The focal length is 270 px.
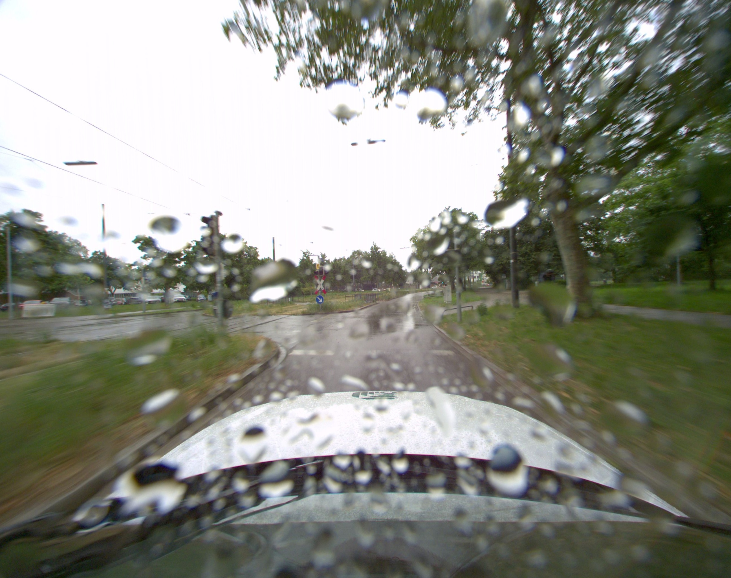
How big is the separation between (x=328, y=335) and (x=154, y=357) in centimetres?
1343

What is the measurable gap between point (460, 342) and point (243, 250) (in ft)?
130

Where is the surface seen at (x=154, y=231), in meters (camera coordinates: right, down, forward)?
(-24.20, -6.18, 30.66)

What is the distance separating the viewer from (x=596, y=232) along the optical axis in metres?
35.3

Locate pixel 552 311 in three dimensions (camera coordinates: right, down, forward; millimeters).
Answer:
(5577, 726, 8394)

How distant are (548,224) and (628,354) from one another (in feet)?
123

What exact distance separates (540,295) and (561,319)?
650 centimetres

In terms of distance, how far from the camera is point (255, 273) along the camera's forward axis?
144 feet

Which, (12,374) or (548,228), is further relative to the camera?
(548,228)

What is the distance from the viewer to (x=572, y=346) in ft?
17.7

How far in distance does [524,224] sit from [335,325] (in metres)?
25.7

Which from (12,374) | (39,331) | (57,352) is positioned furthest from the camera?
(39,331)

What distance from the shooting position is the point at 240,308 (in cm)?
2173

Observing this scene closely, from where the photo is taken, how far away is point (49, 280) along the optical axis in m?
24.5

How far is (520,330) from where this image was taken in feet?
23.5

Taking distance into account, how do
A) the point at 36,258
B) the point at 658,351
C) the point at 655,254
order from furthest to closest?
the point at 36,258, the point at 655,254, the point at 658,351

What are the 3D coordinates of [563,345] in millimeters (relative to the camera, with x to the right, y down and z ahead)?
(3915, 1167, 5565)

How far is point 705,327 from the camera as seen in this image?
18.4 feet

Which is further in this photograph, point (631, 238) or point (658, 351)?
point (631, 238)

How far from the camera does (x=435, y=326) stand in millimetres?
10595

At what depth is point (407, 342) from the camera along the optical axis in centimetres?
769

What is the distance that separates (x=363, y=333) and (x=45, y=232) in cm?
3229

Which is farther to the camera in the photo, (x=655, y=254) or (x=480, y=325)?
(x=655, y=254)
